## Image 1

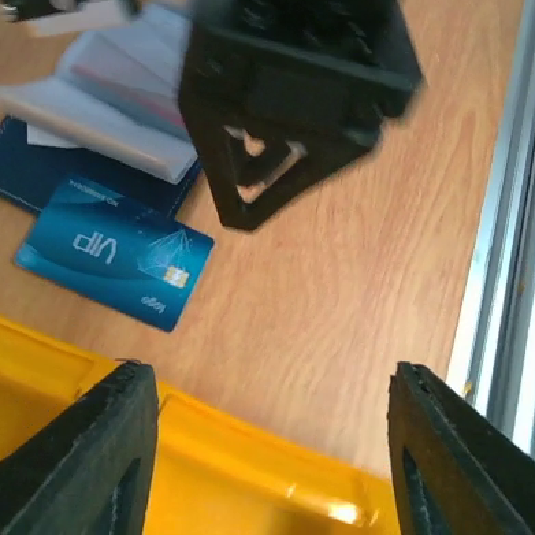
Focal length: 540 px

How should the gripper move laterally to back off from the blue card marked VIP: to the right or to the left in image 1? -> right
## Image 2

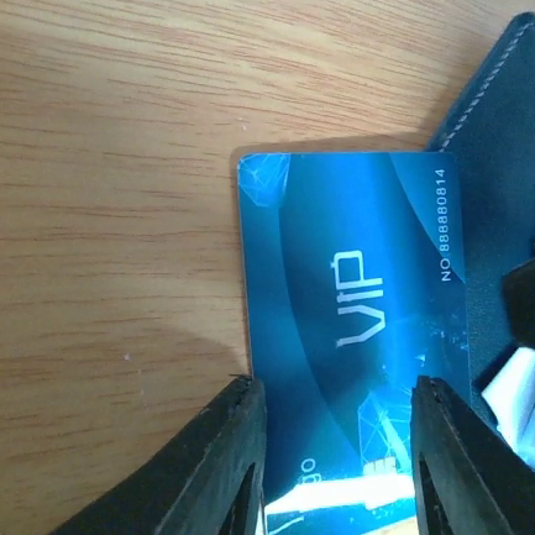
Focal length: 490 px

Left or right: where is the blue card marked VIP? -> right
